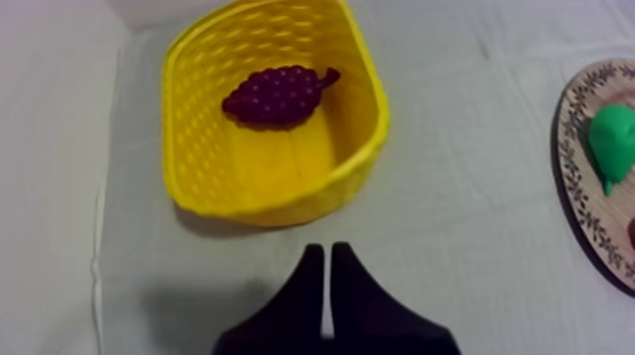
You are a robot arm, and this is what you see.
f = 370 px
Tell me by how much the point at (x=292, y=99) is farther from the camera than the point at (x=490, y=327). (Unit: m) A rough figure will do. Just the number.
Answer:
0.08
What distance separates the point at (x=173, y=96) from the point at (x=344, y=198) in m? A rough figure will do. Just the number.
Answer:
0.20
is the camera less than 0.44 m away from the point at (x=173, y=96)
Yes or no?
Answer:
yes
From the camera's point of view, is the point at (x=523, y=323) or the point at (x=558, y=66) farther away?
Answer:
point at (x=558, y=66)
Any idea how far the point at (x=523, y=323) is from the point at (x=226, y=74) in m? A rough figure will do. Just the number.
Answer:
0.43
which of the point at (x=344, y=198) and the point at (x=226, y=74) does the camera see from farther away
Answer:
point at (x=226, y=74)
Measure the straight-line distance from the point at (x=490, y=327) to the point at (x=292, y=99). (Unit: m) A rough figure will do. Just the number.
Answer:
0.30
